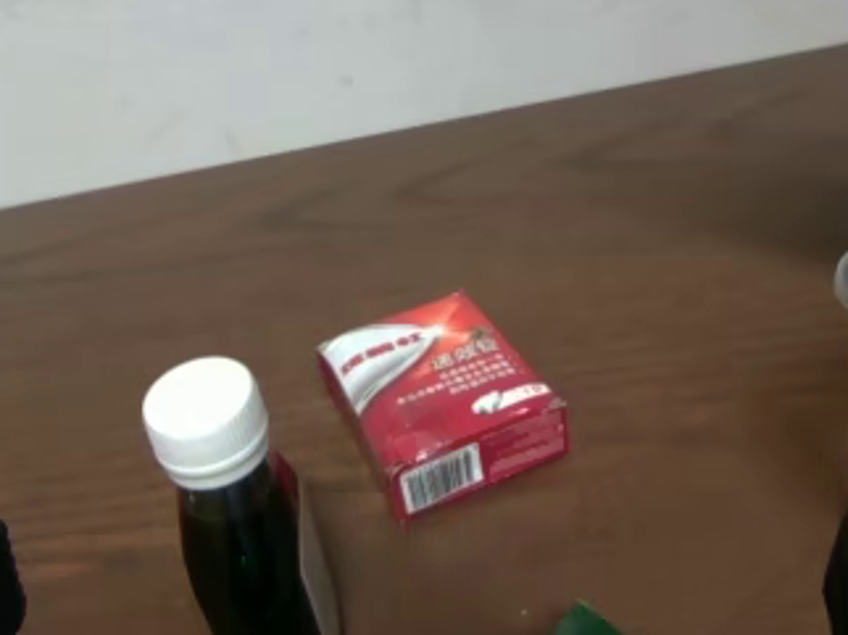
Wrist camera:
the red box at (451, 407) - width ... 7 cm
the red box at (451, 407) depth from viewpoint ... 32 cm
